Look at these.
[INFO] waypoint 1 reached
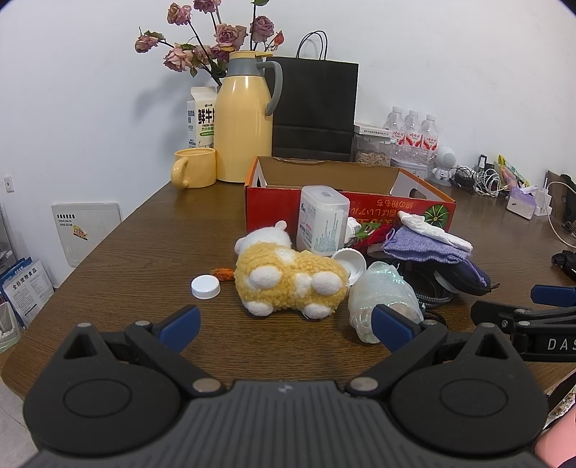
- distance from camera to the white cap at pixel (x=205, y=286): 258 mm
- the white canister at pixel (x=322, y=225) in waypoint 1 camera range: 286 mm
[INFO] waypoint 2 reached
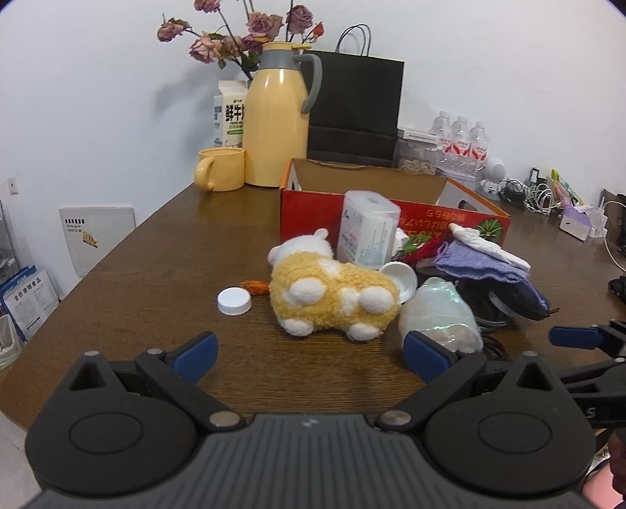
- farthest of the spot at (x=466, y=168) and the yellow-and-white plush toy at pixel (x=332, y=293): The spot at (x=466, y=168)
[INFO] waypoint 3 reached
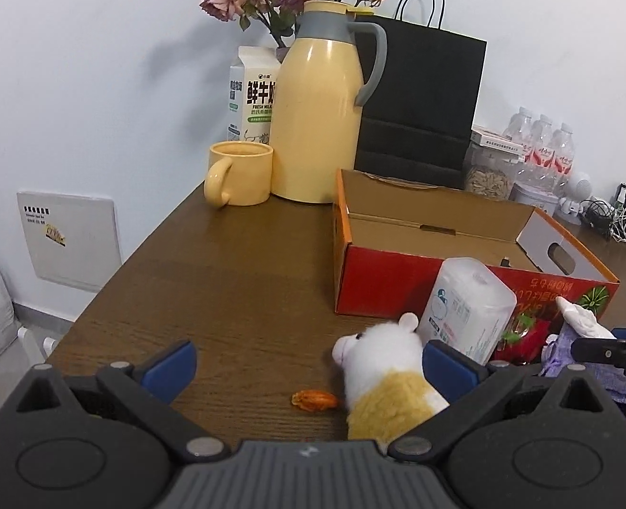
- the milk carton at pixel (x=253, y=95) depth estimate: 540 mm
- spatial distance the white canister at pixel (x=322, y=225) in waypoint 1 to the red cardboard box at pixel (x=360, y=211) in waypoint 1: 102 mm
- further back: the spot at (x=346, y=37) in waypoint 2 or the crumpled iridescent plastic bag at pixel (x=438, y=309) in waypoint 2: The spot at (x=346, y=37) in waypoint 2
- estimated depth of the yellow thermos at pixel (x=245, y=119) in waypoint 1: 535 mm
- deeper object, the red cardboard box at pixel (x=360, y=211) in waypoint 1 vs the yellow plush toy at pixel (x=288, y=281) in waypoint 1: The red cardboard box
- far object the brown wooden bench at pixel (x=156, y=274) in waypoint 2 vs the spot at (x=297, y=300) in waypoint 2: The brown wooden bench at pixel (x=156, y=274) in waypoint 2
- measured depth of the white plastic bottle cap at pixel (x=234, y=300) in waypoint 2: 247 mm
